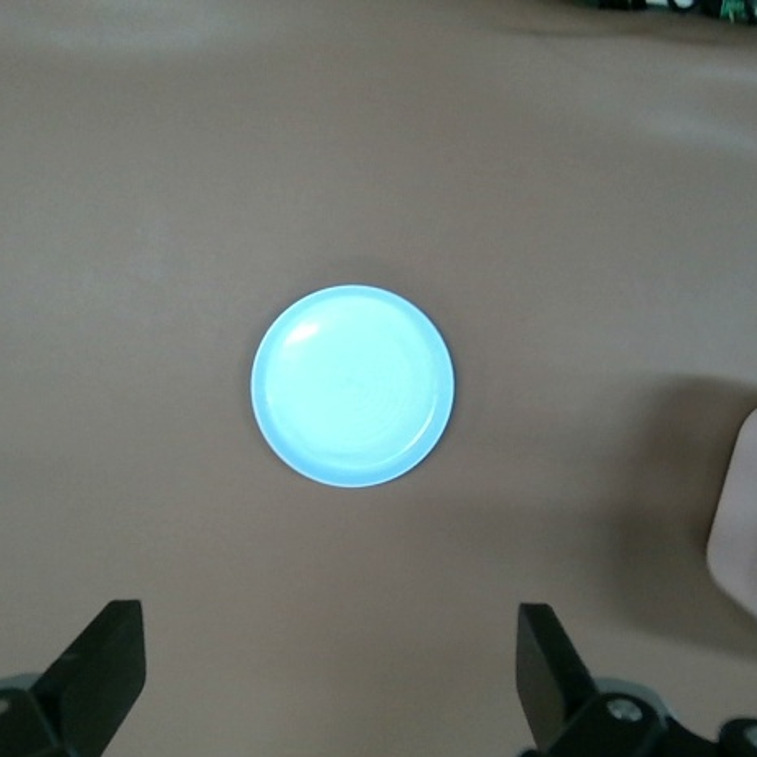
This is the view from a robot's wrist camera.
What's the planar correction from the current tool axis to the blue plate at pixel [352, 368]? 0.7 centimetres left and 5.3 centimetres up
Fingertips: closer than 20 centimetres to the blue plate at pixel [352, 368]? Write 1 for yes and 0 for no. 0
